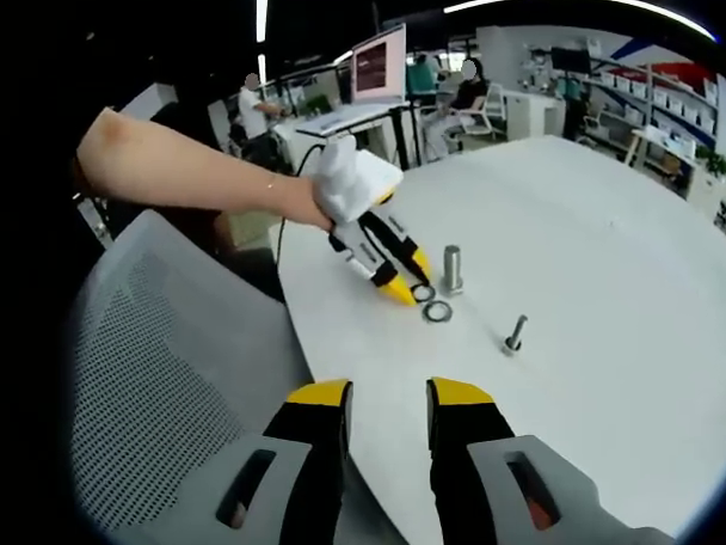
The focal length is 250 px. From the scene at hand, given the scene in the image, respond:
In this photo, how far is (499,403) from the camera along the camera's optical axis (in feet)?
0.64

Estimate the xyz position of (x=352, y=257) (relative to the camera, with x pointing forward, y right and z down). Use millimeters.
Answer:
(278, -11, -16)

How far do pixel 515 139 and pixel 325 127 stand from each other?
11.572 feet

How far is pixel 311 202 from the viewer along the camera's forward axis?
10.46 inches

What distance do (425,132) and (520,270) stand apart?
6.907ft

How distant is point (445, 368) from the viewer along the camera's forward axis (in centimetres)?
24.1

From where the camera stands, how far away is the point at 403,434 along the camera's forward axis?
20.1cm

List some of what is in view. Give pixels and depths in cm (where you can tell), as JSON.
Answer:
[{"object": "washer", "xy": [437, 312], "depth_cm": 29.6}, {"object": "grey mesh chair", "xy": [160, 389]}, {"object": "stud", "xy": [453, 269], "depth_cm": 28.1}]

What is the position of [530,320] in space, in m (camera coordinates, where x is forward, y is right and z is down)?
(0.249, 0.198, 0.059)

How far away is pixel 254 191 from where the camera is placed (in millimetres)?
239

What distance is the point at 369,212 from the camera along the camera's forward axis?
0.30m

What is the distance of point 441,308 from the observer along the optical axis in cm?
29.8

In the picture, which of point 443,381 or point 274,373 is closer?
point 443,381

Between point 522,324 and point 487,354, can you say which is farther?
point 487,354

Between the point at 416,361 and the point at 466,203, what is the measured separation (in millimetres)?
345

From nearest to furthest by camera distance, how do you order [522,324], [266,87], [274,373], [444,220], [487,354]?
[522,324], [487,354], [274,373], [444,220], [266,87]

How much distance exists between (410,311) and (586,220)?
0.41 metres

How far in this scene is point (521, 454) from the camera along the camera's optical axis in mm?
46
